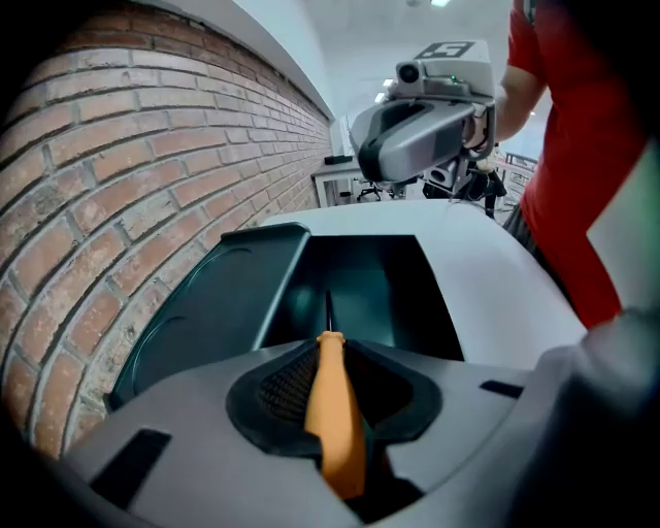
Operator: Which one is farther, camera-wise: the surface at (302, 166) or the surface at (270, 357)?
Robot: the surface at (302, 166)
Operator: Which one is farther, camera-wise: the surface at (339, 336) or the surface at (322, 139)?
Robot: the surface at (322, 139)
Operator: Which one is farther, camera-wise: the surface at (453, 161) or the surface at (401, 161)?
Robot: the surface at (453, 161)
Operator: Calculate the distance from the surface at (339, 336) to the surface at (322, 139).
Robot: 2.103 metres
Operator: Where along the depth axis is the surface at (467, 334), counting from the camera?
Robot: 0.130 metres
Operator: If you stretched a string from the surface at (467, 334) straight to the surface at (401, 161), how long would it be?
Robot: 0.185 metres
Operator: If I drew a straight line from the surface at (302, 166) to the surface at (270, 357), how long would it be?
Robot: 1.138 metres
